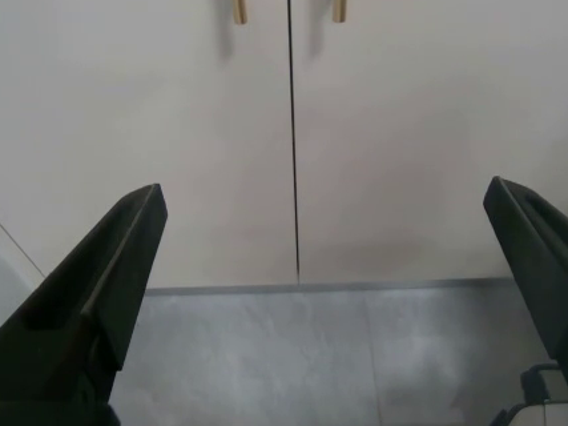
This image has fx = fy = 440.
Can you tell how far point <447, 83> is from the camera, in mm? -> 411 millimetres
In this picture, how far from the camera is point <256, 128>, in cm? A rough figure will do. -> 45 centimetres
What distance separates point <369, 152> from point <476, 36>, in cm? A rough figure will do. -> 15 centimetres
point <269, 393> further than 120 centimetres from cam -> No
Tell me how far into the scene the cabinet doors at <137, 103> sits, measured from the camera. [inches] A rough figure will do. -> 17 inches
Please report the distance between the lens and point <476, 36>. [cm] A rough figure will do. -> 38 centimetres
